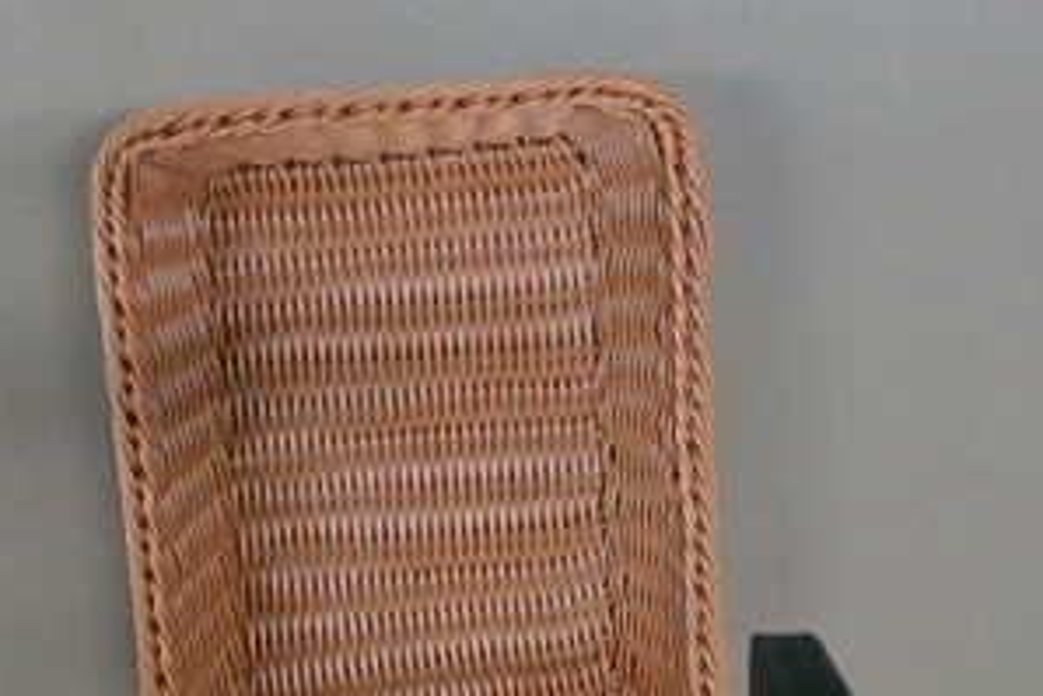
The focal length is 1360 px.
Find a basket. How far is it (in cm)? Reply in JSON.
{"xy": [407, 313], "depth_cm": 60.4}
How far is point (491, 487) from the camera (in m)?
0.616
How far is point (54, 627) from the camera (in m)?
0.624
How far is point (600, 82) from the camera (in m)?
0.542
